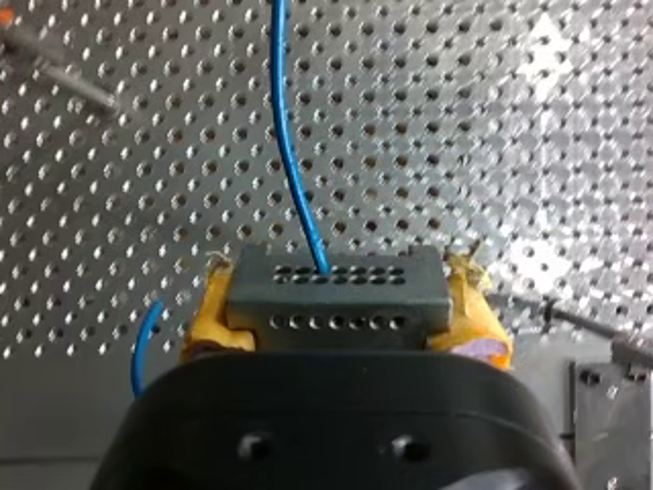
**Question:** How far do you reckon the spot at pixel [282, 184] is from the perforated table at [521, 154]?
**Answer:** 15.3 cm.

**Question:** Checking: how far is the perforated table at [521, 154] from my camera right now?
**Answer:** 38.7 cm.

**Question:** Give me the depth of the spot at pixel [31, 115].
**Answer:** 38.0 cm.

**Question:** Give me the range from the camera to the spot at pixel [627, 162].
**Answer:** 38.8 cm.

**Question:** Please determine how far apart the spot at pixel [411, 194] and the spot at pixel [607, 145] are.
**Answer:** 12.8 cm.

